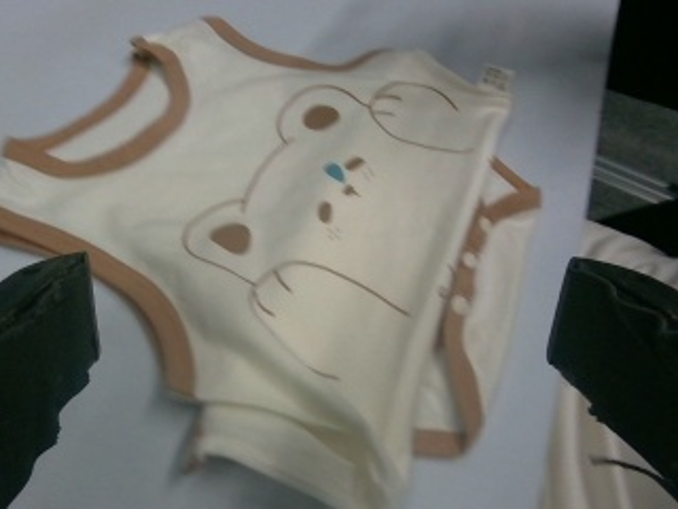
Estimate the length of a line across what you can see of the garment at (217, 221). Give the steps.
True span ≈ 28.2 cm
Edge pixels: (5, 146), (506, 324)
Span in the image = √((506 - 5)² + (324 - 146)²) = 532 px
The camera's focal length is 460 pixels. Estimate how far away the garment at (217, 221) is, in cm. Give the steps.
Depth = focal length · true span / span in the image = 460 · 28.2 / 532 = 24.4 cm
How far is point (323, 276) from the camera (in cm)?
22.7
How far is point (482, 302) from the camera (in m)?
0.226
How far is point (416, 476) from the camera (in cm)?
18.3
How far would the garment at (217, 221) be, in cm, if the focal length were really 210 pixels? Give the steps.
Depth = focal length · true span / span in the image = 210 · 28.2 / 532 = 11.1 cm
